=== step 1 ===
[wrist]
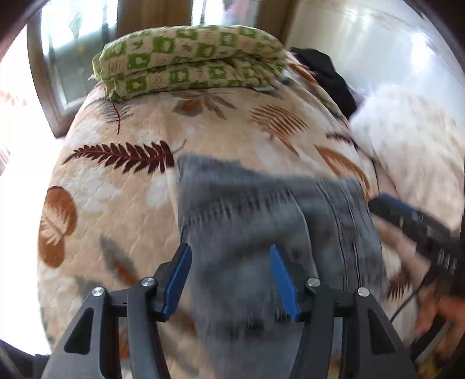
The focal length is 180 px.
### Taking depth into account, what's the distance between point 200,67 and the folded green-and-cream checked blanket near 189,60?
approx. 3.6 centimeters

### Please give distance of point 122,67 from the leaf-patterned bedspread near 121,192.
approx. 24.1 centimeters

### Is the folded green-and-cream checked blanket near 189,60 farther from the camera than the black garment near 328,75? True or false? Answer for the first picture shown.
false

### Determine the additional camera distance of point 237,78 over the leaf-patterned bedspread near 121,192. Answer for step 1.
approx. 16.9 centimeters

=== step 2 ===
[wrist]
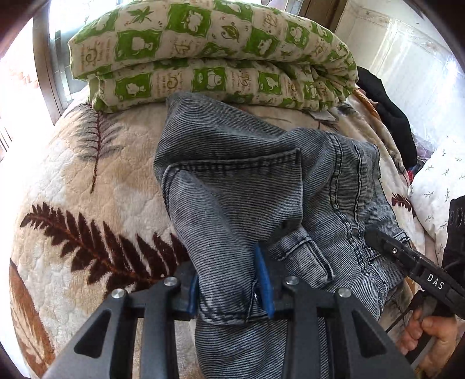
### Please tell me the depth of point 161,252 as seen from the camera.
approx. 11.8 centimeters

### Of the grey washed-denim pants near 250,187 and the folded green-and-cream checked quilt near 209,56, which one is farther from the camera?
the folded green-and-cream checked quilt

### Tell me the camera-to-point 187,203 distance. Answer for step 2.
approx. 9.8 centimeters

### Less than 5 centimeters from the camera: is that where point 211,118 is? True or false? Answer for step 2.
false

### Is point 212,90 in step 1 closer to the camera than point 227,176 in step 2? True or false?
false

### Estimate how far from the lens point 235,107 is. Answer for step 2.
approx. 22.7 centimeters

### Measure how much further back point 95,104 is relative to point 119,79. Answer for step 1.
approx. 4.6 centimeters

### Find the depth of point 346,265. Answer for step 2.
approx. 11.4 centimeters

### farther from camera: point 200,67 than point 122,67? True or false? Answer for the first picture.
true

